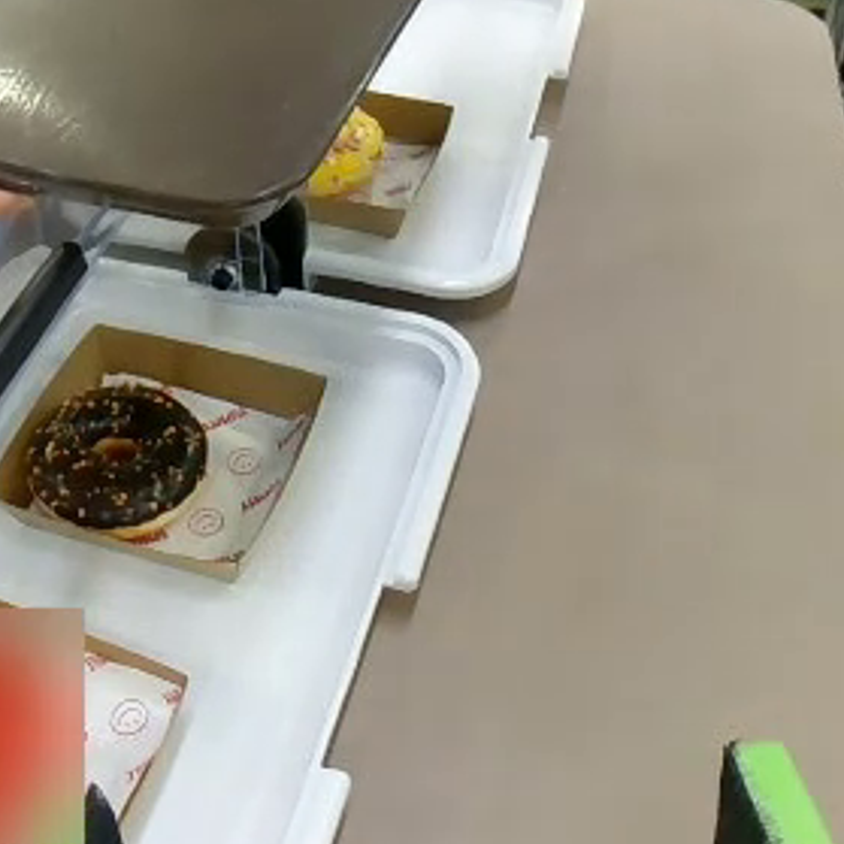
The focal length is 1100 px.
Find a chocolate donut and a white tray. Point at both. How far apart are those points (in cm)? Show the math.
Chocolate donut: at (119, 455), depth: about 54.5 cm
White tray: at (482, 49), depth: about 84.5 cm
Difference in the image plane: about 40.9 cm
Depth difference = 84.5 - 54.5 = 30.0 cm
Total distance = sqrt(difference in the image plane^2 + depth difference^2) = sqrt(40.9^2 + 30.0^2) = 50.7 cm
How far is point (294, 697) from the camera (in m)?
0.489
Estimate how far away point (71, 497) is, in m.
0.527
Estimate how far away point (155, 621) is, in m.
0.516
